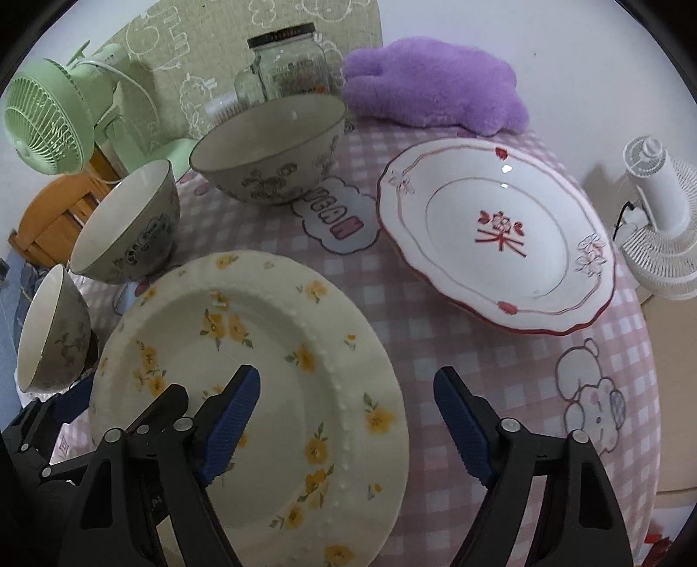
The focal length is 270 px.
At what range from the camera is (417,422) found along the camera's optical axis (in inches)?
4.81

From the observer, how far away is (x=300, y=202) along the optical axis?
21.2cm

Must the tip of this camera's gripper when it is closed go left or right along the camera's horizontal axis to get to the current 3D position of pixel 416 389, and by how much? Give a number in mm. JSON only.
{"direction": "right", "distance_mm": 35}

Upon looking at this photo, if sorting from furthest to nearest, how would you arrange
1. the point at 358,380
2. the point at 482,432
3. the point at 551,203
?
the point at 551,203, the point at 358,380, the point at 482,432

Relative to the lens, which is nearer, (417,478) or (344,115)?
(417,478)

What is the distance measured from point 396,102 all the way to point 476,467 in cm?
31.0

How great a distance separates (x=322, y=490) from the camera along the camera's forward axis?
0.301 feet

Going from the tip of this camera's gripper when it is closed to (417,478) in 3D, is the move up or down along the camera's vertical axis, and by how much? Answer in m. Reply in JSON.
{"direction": "down", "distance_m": 0.052}

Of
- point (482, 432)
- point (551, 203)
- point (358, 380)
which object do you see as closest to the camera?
point (482, 432)

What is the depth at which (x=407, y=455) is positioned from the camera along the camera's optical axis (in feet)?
0.285

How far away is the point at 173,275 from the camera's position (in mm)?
150

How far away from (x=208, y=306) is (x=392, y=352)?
0.363 ft

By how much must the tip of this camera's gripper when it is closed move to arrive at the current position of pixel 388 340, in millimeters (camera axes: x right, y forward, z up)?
(22, 17, 14)

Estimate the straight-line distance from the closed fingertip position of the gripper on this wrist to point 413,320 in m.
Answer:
0.049

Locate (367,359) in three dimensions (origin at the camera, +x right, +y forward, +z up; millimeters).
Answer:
(9, 108, -25)

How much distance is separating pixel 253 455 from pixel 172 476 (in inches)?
3.07

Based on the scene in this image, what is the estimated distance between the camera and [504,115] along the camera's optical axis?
209mm

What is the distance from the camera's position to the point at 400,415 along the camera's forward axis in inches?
3.74

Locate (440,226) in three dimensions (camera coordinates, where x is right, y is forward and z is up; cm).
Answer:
(6.5, 17.3, 5.0)

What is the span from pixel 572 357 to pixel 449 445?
0.096 metres

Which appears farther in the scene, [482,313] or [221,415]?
[482,313]

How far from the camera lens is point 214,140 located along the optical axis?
0.590 feet

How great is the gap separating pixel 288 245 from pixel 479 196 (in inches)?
6.01

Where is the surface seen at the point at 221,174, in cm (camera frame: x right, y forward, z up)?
(-7.7, 14.1, 7.7)

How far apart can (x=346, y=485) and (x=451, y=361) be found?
0.084 meters

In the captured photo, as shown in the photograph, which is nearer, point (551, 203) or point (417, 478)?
point (417, 478)

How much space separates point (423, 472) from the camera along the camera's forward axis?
0.357 ft
